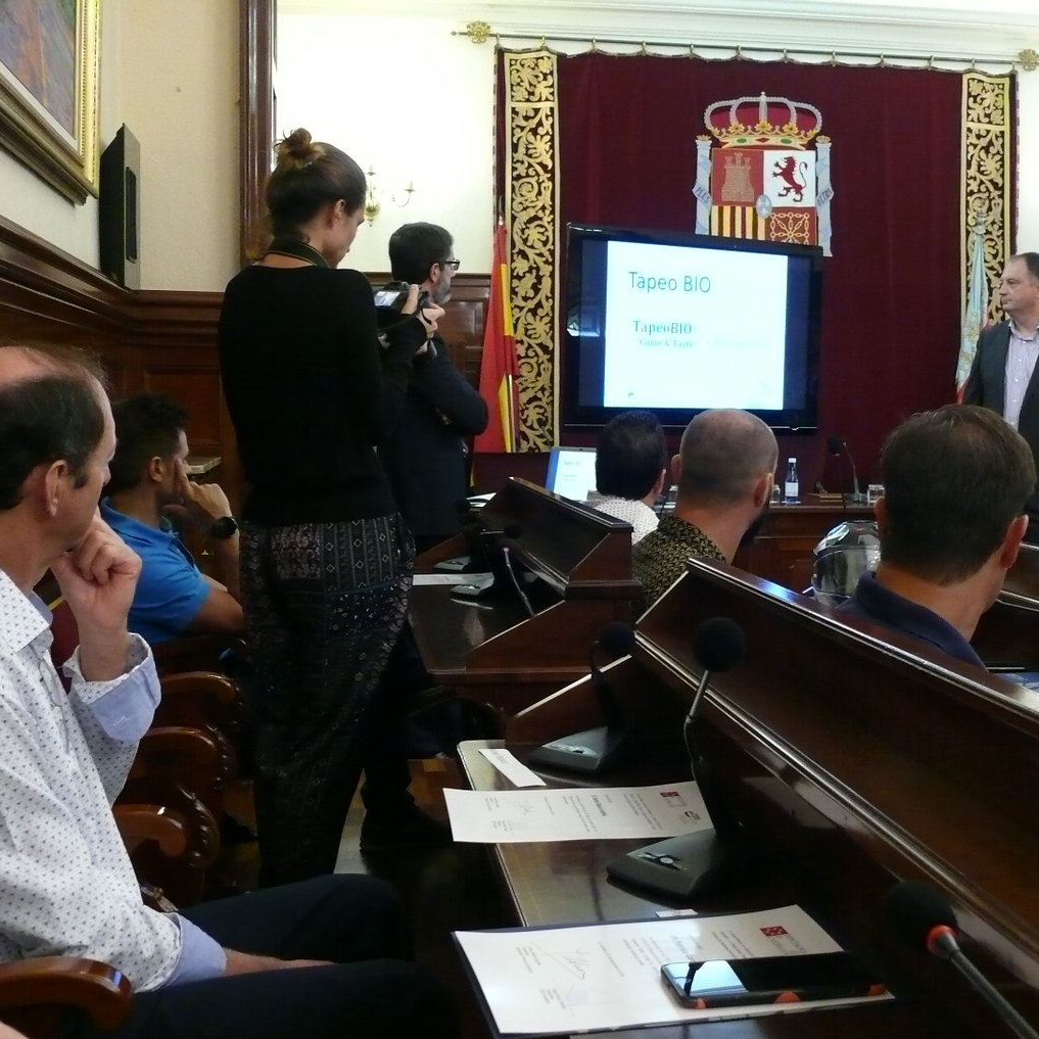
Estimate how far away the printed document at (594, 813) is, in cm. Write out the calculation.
Opposite edges: (449, 818), (707, 810)
True size parallel to the image plane ≈ 28.5 cm
Apparent size = √((707 - 449)² + (818 - 810)²) = 258 px
Focal length ≈ 1550 px
Distance from the camera = focal length × true size / apparent size = 1550 × 28.5 / 258 = 171.2 cm
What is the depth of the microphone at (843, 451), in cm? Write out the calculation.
Opposite edges: (833, 436), (858, 499)
True size parallel to the image plane ≈ 32.5 cm
Apparent size = √((858 - 833)² + (499 - 436)²) = 68 px
Distance from the camera = focal length × true size / apparent size = 1550 × 32.5 / 68 = 740.8 cm
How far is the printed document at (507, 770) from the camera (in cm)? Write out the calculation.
Opposite edges: (477, 752), (546, 783)
True size parallel to the image plane ≈ 9.2 cm
Apparent size = √((546 - 477)² + (783 - 752)²) = 76 px
Distance from the camera = focal length × true size / apparent size = 1550 × 9.2 / 76 = 187.6 cm
